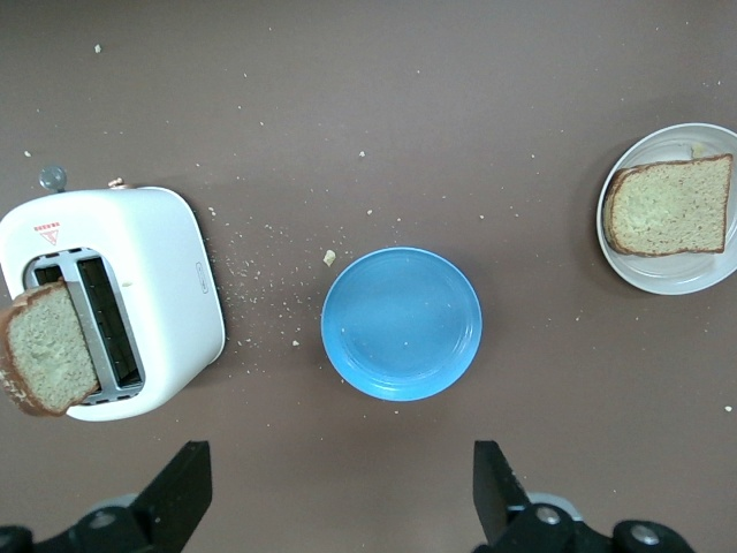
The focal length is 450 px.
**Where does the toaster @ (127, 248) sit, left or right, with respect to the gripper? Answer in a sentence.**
Relative to the end effector, the toaster falls on the left.

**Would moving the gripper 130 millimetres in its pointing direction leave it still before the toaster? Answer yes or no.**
yes

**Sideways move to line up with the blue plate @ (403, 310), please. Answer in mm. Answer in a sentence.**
The off-center distance of the blue plate from the gripper centerline is 49 millimetres right.

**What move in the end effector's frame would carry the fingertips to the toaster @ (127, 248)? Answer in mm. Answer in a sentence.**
In the end effector's own frame, reaching the toaster @ (127, 248) takes a move of 212 millimetres left, 71 millimetres up and 244 millimetres forward.

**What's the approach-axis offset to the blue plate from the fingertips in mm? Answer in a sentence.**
The gripper's remaining advance to be level with the blue plate is 398 millimetres.

